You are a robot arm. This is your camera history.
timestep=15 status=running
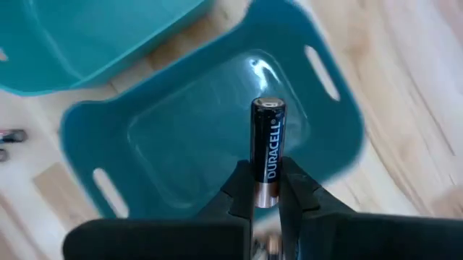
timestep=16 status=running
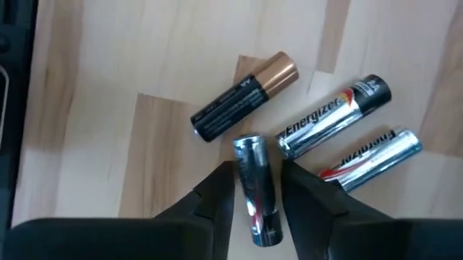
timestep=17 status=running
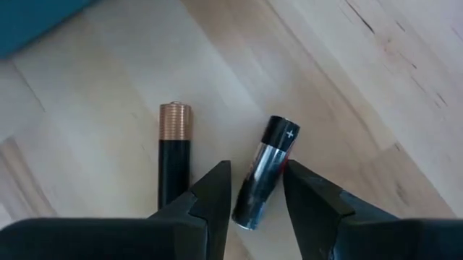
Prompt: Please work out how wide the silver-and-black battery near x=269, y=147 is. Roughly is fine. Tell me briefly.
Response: 13 millimeters or so.

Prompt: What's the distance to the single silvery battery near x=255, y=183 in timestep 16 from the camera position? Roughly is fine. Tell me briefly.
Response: Maybe 89 millimeters.

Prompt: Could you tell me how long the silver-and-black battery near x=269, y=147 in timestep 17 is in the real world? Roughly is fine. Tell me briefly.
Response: 51 millimeters end to end.

